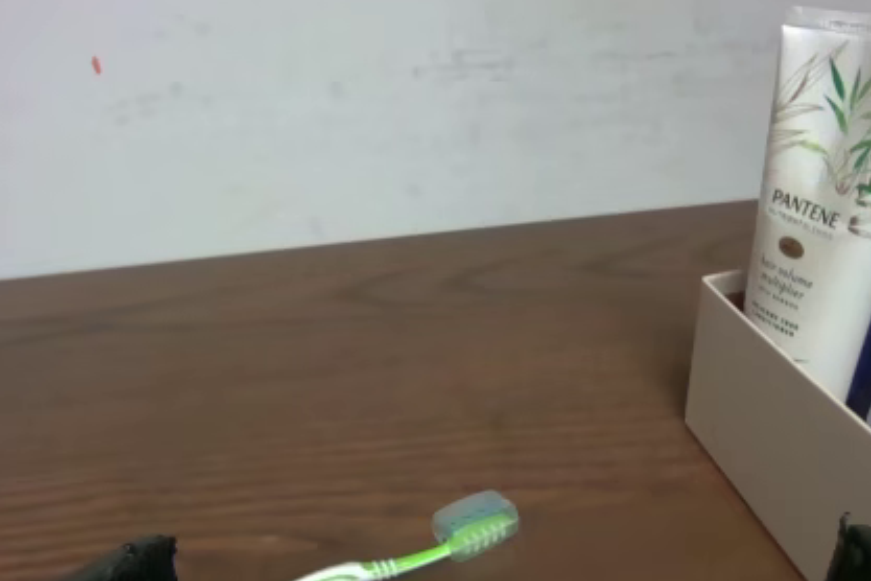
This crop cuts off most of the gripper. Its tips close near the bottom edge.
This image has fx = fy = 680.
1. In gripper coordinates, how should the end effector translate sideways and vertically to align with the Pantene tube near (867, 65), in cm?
13.4 to the right, 5.0 up
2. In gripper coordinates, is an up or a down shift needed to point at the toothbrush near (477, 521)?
down
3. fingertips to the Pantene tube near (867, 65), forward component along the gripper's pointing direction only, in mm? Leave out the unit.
184
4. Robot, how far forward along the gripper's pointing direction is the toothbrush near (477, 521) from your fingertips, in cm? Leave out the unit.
17.4
